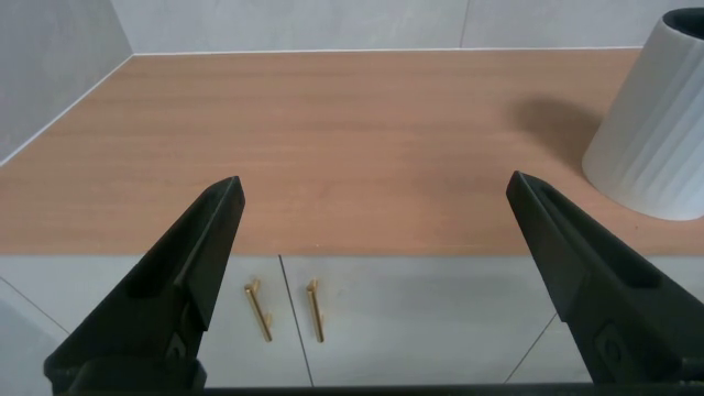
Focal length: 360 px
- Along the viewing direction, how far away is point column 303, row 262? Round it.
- Estimated at 0.43 metres.
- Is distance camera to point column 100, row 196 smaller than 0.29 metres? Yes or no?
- No.
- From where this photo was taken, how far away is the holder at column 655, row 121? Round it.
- Somewhere near 0.39 metres.
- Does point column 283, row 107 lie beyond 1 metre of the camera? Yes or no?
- No.
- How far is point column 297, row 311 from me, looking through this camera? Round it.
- Maybe 0.54 metres.
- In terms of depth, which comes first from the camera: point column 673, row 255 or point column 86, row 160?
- Point column 673, row 255 sits closer.
